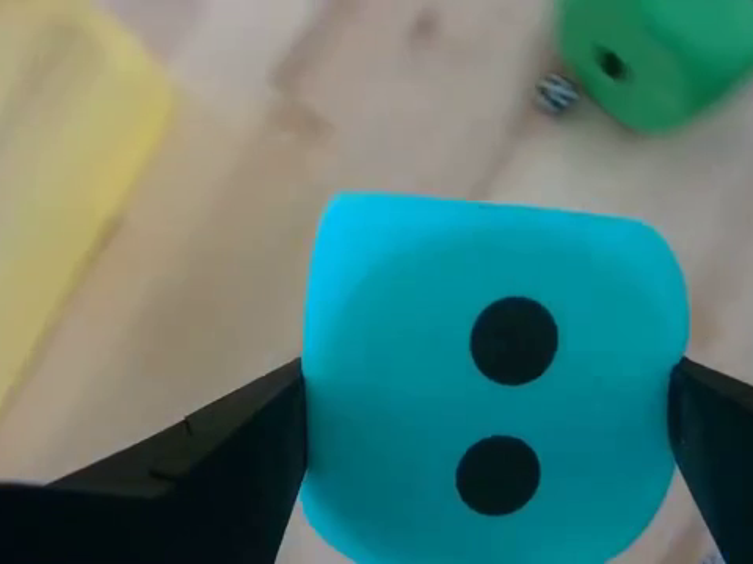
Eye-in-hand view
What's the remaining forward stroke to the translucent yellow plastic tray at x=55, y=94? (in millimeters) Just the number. 164
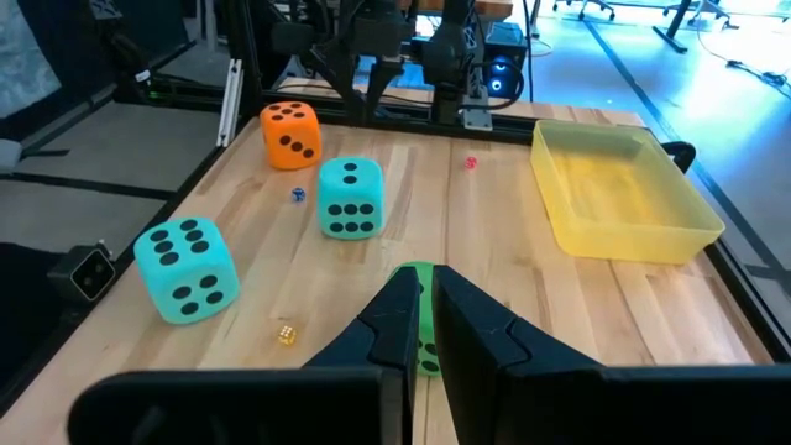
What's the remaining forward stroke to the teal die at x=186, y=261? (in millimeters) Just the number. 246
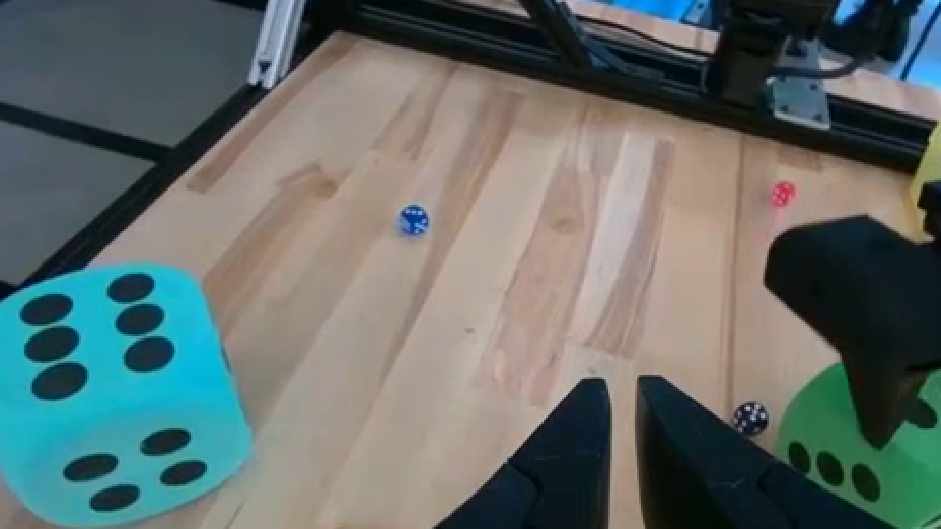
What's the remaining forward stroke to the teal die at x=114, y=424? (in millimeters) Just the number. 110
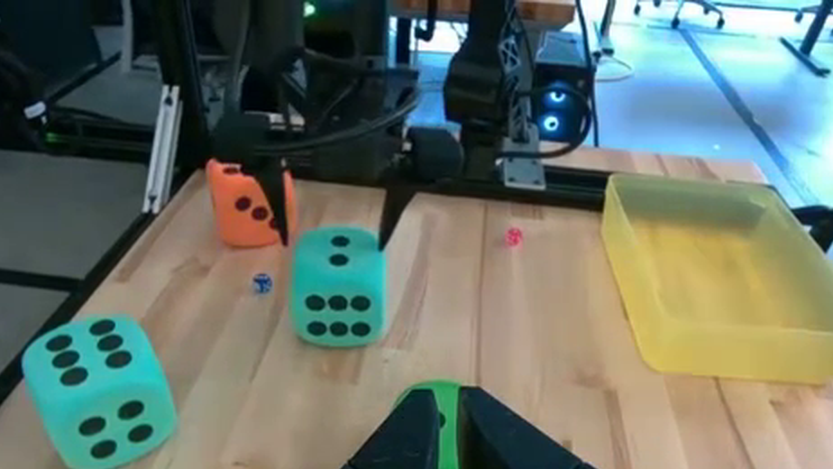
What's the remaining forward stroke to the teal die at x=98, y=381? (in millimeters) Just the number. 245
